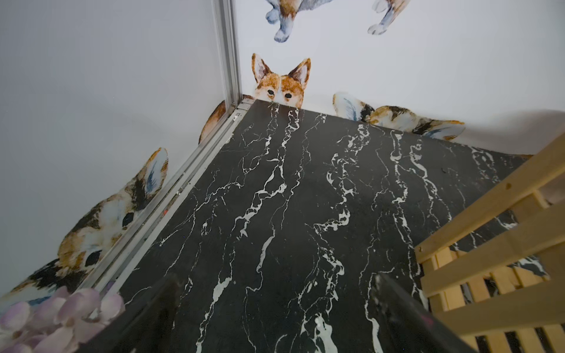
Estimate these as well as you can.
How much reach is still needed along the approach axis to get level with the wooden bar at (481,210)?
3.5 inches along the approach axis.
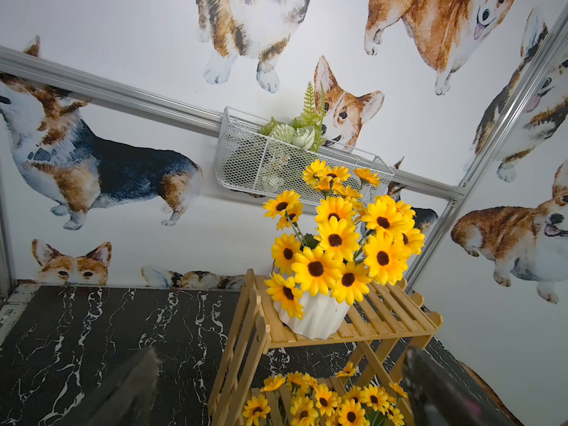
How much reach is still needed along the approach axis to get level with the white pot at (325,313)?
5.3 inches along the approach axis.
